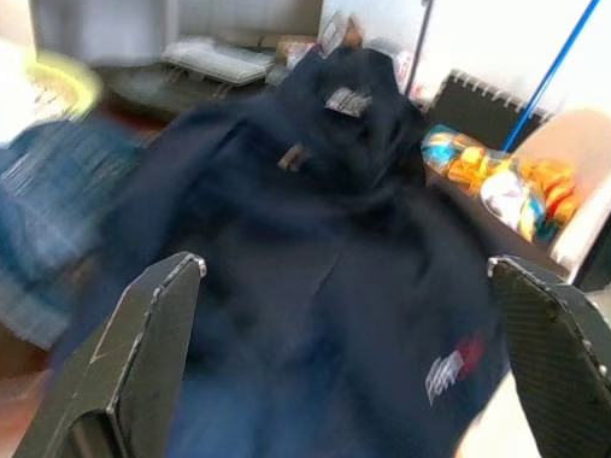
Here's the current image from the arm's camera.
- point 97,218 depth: 31.0 centimeters
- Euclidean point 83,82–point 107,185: 21.7 centimeters
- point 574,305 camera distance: 8.3 centimeters
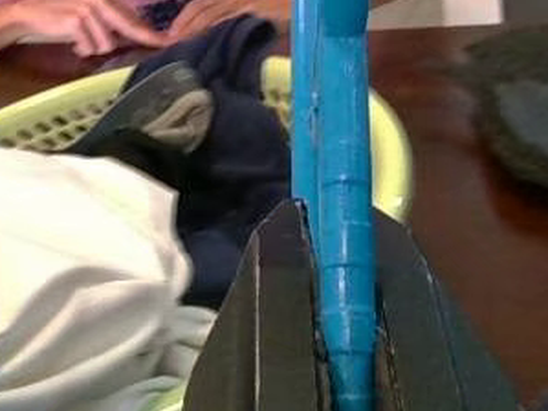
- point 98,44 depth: 77.2 centimeters
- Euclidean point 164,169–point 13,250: 13.6 centimeters
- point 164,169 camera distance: 37.7 centimeters
